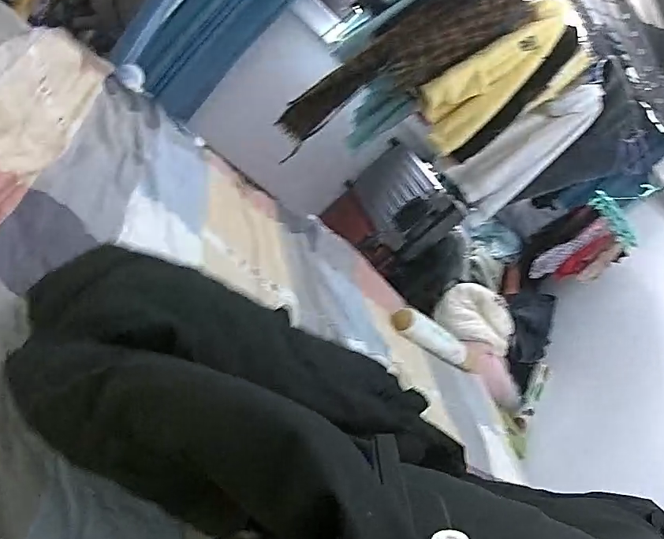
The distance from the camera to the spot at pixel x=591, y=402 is 7 feet.
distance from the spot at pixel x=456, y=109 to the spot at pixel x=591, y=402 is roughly 5 feet
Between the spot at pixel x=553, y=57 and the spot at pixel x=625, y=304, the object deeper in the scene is the spot at pixel x=625, y=304.
